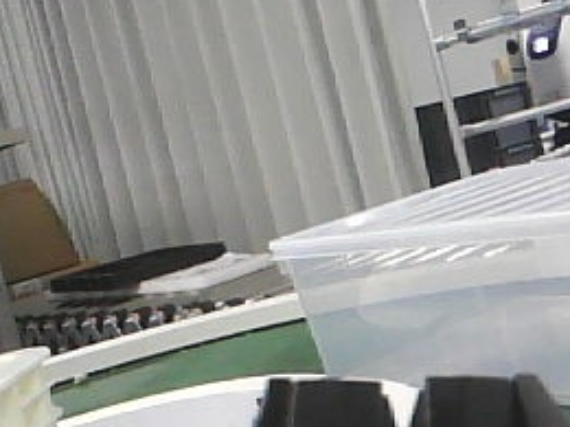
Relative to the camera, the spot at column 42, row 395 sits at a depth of 44 centimeters.
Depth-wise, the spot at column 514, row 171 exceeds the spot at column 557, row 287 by 50 centimeters.
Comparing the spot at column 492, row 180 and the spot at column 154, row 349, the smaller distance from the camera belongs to the spot at column 492, row 180.
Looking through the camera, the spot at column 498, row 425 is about 11 centimeters away.
